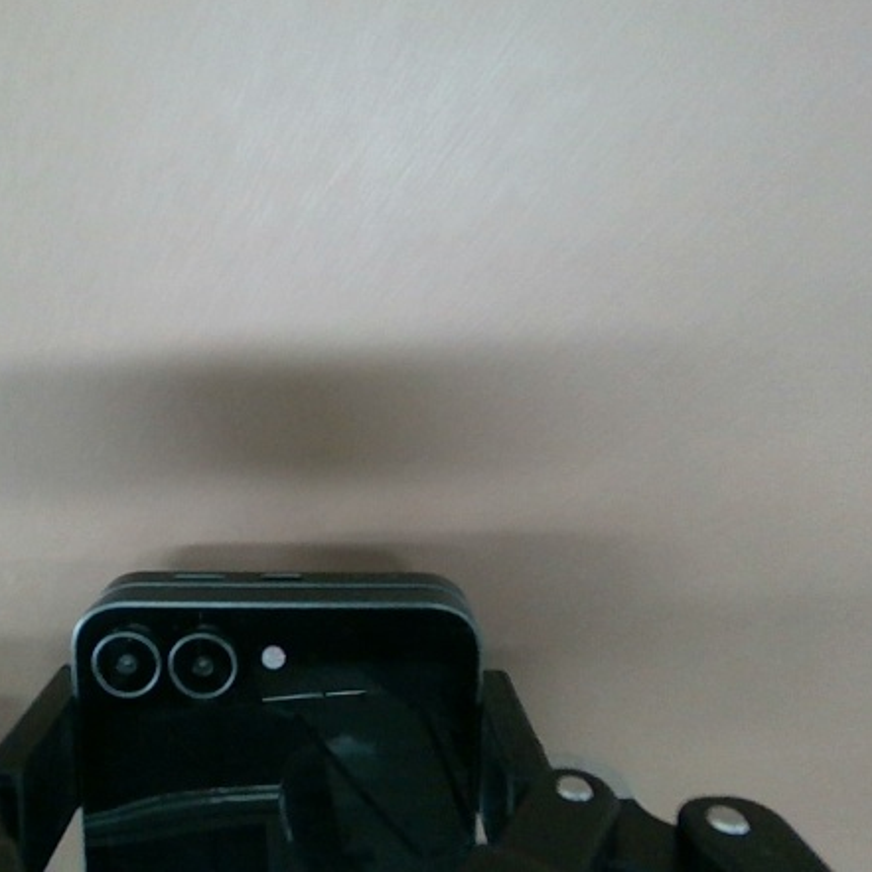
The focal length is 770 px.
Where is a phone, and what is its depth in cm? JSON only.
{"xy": [279, 719], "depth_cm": 13.4}
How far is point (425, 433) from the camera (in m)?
0.172
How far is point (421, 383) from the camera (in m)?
0.170
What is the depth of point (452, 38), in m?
0.157
